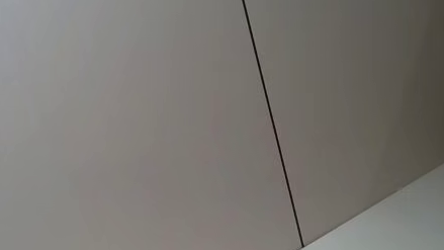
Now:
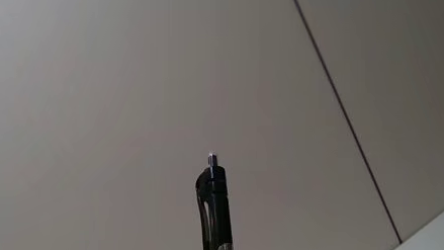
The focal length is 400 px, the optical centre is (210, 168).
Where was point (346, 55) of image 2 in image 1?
[282, 67]
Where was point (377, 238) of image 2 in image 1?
[282, 240]
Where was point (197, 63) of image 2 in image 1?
[140, 48]
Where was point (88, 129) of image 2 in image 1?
[16, 94]
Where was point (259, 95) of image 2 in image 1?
[195, 90]
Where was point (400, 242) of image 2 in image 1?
[302, 246]
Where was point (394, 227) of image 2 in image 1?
[299, 232]
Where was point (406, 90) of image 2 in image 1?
[329, 109]
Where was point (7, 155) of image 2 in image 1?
out of view
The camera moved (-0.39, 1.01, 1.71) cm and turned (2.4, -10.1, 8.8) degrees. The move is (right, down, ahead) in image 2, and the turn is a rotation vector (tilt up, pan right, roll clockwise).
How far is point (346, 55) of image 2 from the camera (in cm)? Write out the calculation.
Same point in image 1: (282, 67)
Lens distortion: small
Corrected for the turn = (282, 67) rotated by (-2.4, 10.1, -8.8) degrees = (341, 65)
Disparity in y = 65 - 55 = 10 px
Pixels from centre = 65 - 168 = -103 px
Depth = (focal length * move down - pixels from centre * move ahead) / disparity = (400 * 1.01 - (-103) * 1.71) / 10 = (404 - (-176.13)) / 10 = 580.13 / 10 = 58.0 cm
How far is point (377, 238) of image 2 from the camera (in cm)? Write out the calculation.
Same point in image 1: (282, 240)
Lens distortion: small
Corrected for the turn = (282, 240) rotated by (-2.4, 10.1, -8.8) degrees = (371, 243)
Disparity in x = 371 - 377 = -6 px, too small to triangulate
Depth by eye: about 60.5 cm
